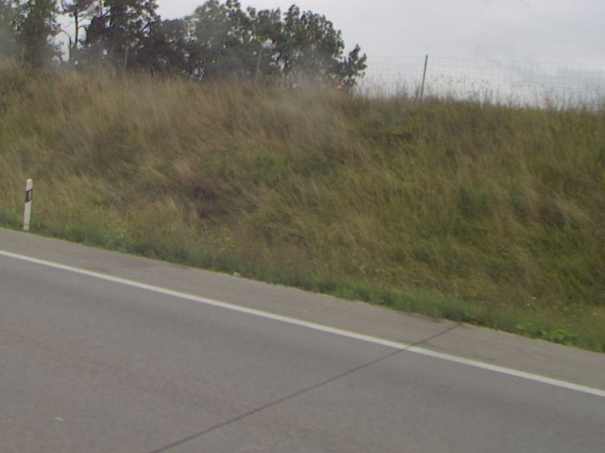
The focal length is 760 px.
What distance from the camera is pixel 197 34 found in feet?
221

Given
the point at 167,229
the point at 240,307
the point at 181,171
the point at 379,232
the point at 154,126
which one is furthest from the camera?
the point at 154,126

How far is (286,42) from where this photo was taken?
7326 cm

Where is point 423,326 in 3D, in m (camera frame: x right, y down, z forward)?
(1.57, 1.28, 10.64)

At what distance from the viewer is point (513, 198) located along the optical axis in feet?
55.4

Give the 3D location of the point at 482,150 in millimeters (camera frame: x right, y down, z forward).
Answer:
(4231, -1766, 18944)

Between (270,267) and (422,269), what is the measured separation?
347cm

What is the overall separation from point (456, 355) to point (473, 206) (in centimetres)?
879

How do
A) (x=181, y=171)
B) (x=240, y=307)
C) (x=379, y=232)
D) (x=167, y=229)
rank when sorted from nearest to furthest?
(x=240, y=307)
(x=167, y=229)
(x=379, y=232)
(x=181, y=171)

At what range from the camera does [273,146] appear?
20214mm

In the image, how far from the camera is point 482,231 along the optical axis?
16804mm

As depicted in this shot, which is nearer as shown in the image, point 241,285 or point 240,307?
point 240,307

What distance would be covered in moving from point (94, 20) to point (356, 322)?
60605 millimetres

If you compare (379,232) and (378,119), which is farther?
(378,119)

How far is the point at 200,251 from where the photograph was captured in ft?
47.7

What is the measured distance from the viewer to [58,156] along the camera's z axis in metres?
21.9

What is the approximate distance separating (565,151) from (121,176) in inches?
440

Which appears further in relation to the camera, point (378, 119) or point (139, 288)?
point (378, 119)

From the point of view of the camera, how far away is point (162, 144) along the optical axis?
21472 millimetres

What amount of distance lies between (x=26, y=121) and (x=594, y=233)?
55.3 feet

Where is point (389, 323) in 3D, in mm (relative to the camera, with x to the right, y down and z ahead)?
(1106, 1226, 10454)

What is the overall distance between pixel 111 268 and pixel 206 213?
7263mm

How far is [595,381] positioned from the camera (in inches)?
343
